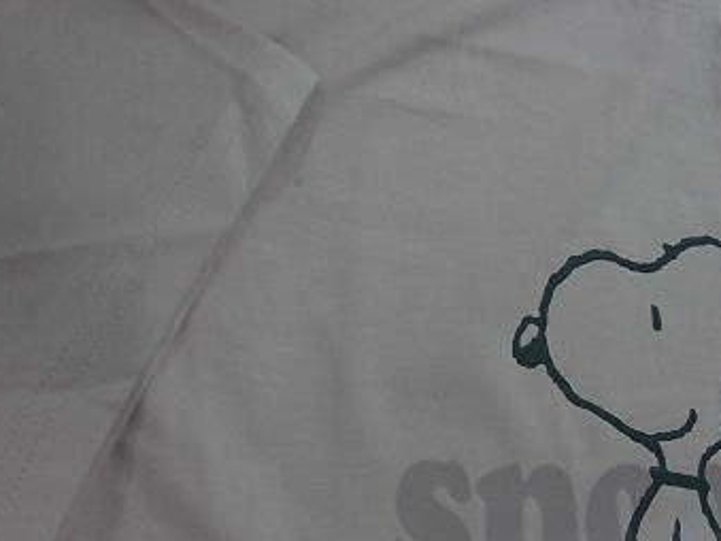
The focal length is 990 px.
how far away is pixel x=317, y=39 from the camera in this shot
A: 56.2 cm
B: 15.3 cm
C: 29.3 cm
C
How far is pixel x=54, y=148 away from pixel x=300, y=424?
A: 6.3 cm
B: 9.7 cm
B
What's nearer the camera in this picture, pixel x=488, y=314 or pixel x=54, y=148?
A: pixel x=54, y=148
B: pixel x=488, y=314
A
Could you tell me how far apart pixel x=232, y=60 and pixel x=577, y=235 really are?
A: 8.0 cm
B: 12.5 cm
B
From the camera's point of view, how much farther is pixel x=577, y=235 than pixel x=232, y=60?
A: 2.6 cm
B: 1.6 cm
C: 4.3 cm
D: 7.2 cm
C
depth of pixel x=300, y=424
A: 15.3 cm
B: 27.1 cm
B
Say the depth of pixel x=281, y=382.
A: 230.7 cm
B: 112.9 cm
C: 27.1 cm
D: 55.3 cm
C
